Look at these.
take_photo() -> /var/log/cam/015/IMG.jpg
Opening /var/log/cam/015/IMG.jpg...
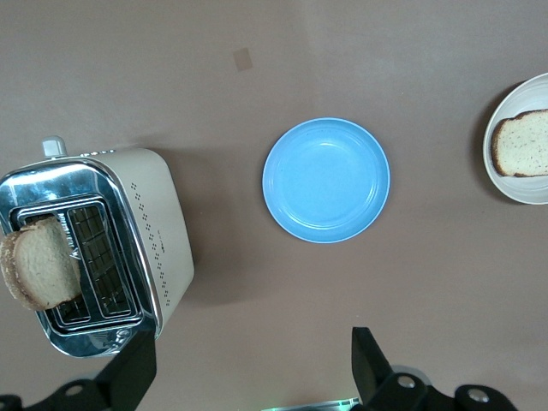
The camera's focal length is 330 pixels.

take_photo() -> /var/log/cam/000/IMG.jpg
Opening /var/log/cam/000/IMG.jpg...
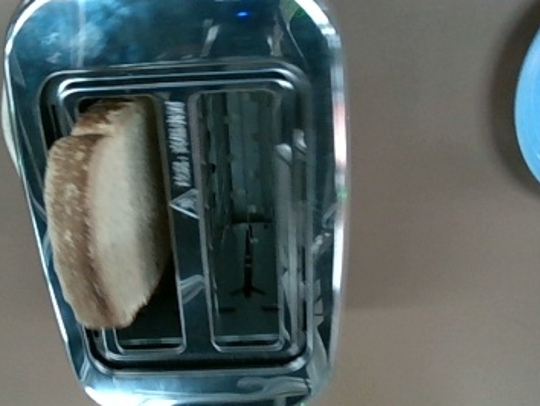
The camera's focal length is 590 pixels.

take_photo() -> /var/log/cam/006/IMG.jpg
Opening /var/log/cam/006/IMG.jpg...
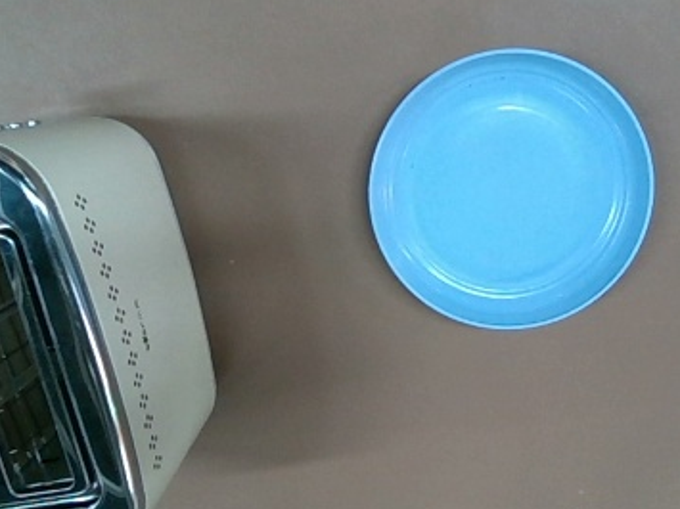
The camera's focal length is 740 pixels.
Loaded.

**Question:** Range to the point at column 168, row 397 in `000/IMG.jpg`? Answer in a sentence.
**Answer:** The range from the camera to the point at column 168, row 397 in `000/IMG.jpg` is 32.6 cm.

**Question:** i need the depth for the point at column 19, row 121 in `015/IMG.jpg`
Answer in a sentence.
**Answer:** The camera is separated from the point at column 19, row 121 in `015/IMG.jpg` by 52.8 cm.

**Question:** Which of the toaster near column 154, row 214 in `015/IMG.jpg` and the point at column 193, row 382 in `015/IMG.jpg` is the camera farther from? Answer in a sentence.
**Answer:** Of the toaster near column 154, row 214 in `015/IMG.jpg` and the point at column 193, row 382 in `015/IMG.jpg`, the camera is farther from the point at column 193, row 382 in `015/IMG.jpg`.

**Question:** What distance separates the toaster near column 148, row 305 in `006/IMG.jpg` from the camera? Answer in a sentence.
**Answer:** From the lens, the toaster near column 148, row 305 in `006/IMG.jpg` is about 46.7 cm away.

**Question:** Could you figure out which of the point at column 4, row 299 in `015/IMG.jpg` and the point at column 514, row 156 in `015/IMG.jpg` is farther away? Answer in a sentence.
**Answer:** Looking at the point at column 4, row 299 in `015/IMG.jpg` and the point at column 514, row 156 in `015/IMG.jpg`, the one further back is the point at column 4, row 299 in `015/IMG.jpg`.

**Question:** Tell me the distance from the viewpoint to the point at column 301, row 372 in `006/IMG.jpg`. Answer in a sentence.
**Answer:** Judging by eye, the point at column 301, row 372 in `006/IMG.jpg` is 58.6 cm from the camera.

